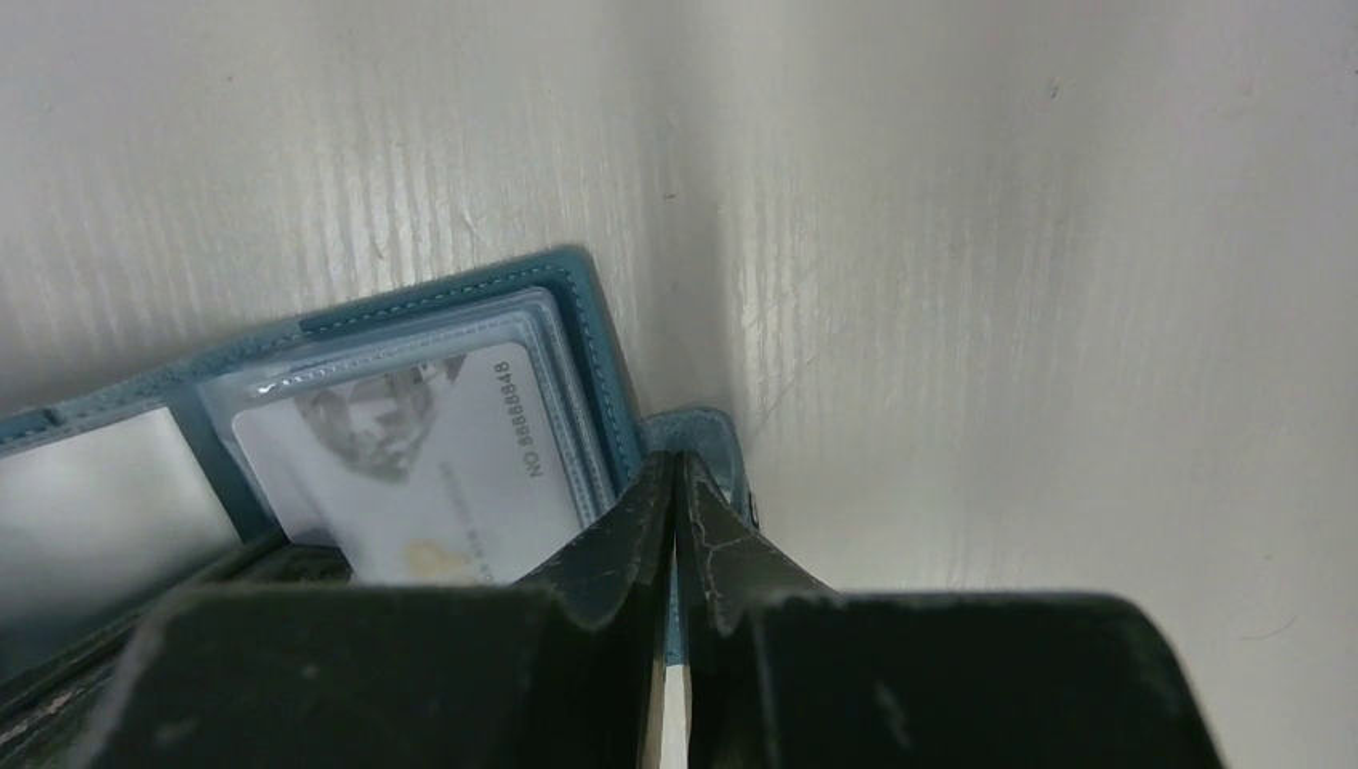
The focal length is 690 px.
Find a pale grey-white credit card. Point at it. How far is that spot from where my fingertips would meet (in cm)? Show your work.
Where the fingertips would meet: pixel (668, 465), depth ~ 15.0 cm
Pale grey-white credit card: pixel (407, 455), depth ~ 13.1 cm
Forward = object depth - fingertip depth = 13.1 - 15.0 = -1.9 cm
Right of the fingertips ~ -4.9 cm
Down from the fingertips ~ -0.4 cm
Distance = sqrt(forward**2 + right**2 + down**2) = sqrt((-1.9)**2 + (-4.9)**2 + (-0.4)**2) = 5.3 cm
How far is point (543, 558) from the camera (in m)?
0.14
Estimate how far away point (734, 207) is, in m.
0.14
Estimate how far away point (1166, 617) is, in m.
0.18
